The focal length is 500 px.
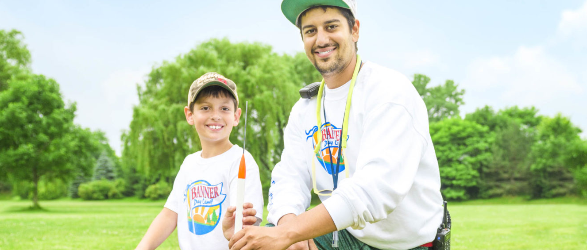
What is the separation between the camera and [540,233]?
1478cm

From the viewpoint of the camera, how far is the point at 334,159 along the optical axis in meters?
2.63

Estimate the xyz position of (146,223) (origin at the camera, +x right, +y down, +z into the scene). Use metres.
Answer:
(-5.07, 3.40, 17.52)

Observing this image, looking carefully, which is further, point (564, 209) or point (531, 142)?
point (531, 142)

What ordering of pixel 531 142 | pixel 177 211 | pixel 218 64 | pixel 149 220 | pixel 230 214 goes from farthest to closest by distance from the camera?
pixel 531 142
pixel 218 64
pixel 149 220
pixel 177 211
pixel 230 214

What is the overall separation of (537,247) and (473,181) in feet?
117

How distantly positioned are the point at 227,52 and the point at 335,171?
23.6 metres

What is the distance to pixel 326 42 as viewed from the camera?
2595mm

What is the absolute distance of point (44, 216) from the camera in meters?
21.8

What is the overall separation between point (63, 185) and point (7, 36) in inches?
605

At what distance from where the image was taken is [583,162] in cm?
4000

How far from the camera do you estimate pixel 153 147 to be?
78.2ft

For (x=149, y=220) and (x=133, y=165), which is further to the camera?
(x=133, y=165)

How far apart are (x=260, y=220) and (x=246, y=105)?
2.14ft

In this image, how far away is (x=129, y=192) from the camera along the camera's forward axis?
49.9 meters

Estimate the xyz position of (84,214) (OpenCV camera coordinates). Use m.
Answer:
(-9.50, 4.08, 23.25)

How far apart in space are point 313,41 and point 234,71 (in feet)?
68.5

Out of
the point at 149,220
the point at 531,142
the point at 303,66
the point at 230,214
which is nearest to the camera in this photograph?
the point at 230,214

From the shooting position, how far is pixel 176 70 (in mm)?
24102

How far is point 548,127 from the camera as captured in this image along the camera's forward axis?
156 ft

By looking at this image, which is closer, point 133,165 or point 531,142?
point 133,165

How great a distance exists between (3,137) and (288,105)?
15.9m

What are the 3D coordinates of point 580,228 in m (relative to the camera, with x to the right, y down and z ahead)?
(9.74, 3.50, 16.45)
